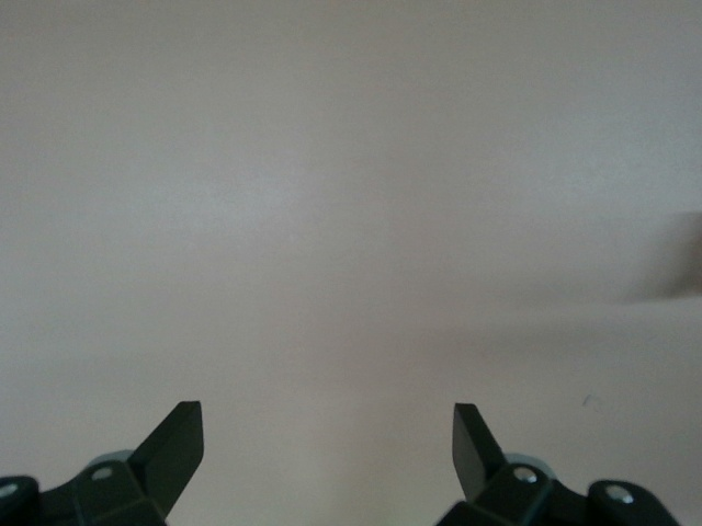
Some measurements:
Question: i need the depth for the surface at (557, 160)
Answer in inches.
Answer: ~23.5 inches

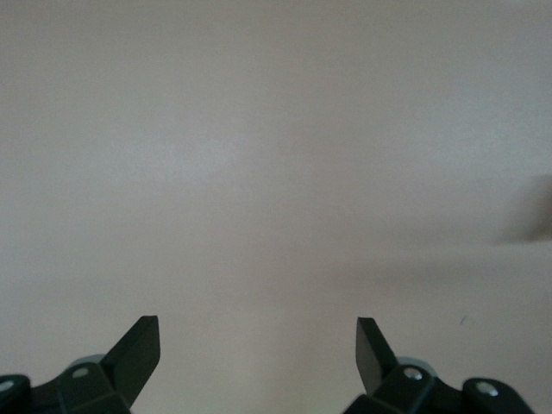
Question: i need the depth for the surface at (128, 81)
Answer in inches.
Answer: ~24.7 inches

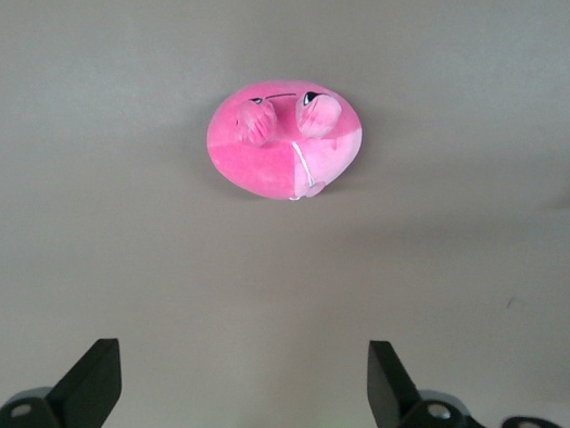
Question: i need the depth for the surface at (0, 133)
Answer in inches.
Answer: ~23.6 inches

